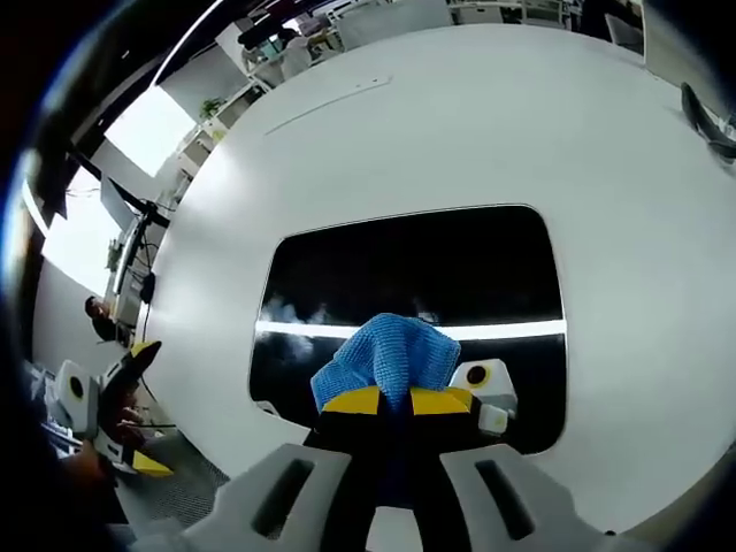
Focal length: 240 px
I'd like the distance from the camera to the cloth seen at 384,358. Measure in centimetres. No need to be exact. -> about 10 cm
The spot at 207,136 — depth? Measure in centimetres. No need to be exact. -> about 296 cm
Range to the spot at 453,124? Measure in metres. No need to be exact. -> about 0.21 m
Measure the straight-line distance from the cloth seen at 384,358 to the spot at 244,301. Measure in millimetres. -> about 184 mm
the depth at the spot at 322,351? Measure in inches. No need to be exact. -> about 6 in
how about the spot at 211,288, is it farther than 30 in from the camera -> no
